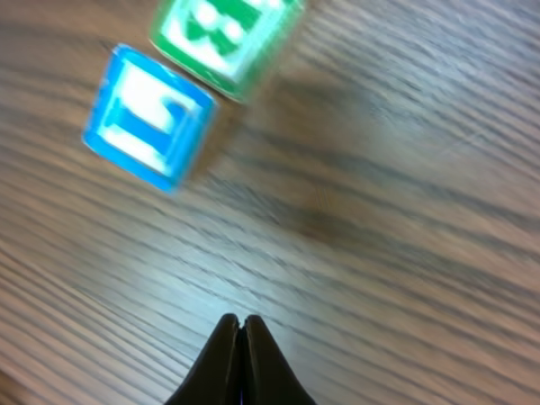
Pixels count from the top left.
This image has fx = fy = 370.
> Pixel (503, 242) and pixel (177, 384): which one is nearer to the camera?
pixel (503, 242)
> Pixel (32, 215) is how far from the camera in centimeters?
14.2 centimetres
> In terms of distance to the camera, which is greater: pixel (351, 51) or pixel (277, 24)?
pixel (351, 51)
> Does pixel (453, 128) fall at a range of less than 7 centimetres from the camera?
no
